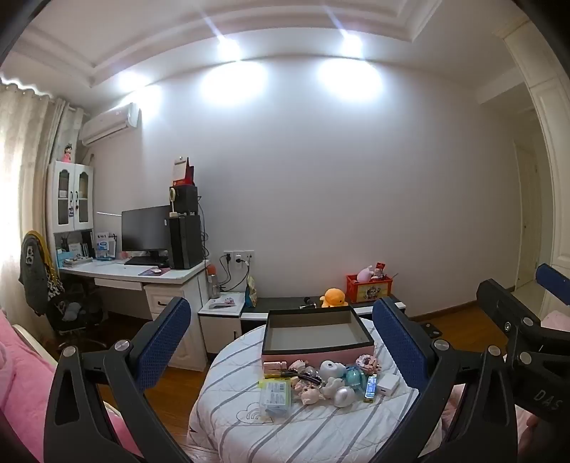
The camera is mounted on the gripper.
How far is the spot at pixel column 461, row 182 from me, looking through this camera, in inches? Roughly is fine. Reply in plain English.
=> From the viewpoint of this photo, the spot at pixel column 461, row 182 is 62 in away.
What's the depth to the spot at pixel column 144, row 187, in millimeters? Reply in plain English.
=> In camera coordinates, the spot at pixel column 144, row 187 has a depth of 1681 mm.
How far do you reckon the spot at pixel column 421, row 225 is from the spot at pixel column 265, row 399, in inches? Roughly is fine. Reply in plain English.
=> Measured in 3D, the distance from the spot at pixel column 421, row 225 to the spot at pixel column 265, row 399 is 73 in.
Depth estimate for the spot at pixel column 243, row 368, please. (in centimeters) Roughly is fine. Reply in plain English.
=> The distance from the camera to the spot at pixel column 243, row 368 is 46 cm.
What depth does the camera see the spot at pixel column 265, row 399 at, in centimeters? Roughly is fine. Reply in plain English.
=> The spot at pixel column 265, row 399 is at a depth of 32 cm.
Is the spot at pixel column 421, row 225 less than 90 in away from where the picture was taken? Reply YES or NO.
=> YES.
